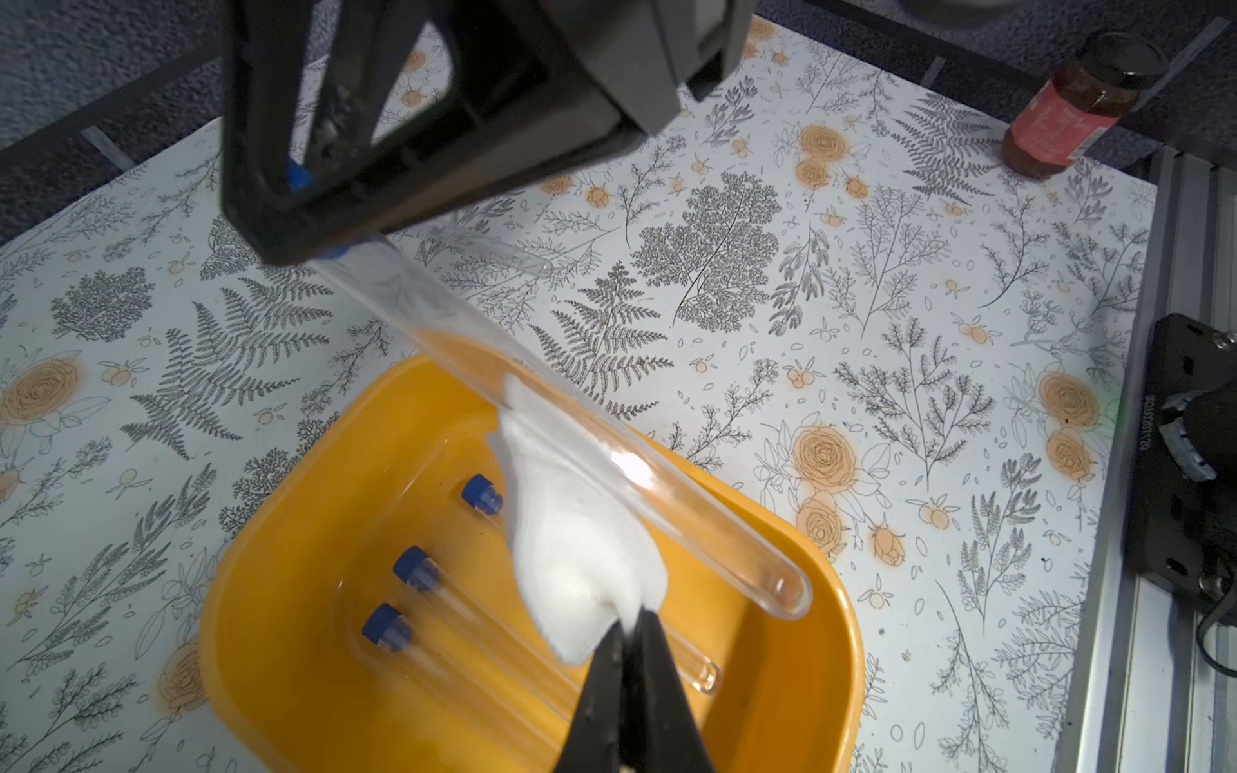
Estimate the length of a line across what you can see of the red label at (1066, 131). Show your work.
True size ≈ 5.5 cm
Edges: (1031, 102), (1087, 148)
Size in pixels = √((1087 - 1031)² + (148 - 102)²) = 72 px
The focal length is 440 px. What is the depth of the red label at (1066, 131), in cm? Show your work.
Depth = focal length × true size / size in pixels = 440 × 5.5 / 72 = 33.6 cm
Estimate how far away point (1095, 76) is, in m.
0.32
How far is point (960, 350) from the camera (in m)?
0.31
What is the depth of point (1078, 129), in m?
0.34
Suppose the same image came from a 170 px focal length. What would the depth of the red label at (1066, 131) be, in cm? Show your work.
Depth = focal length × true size / size in pixels = 170 × 5.5 / 72 = 13.0 cm
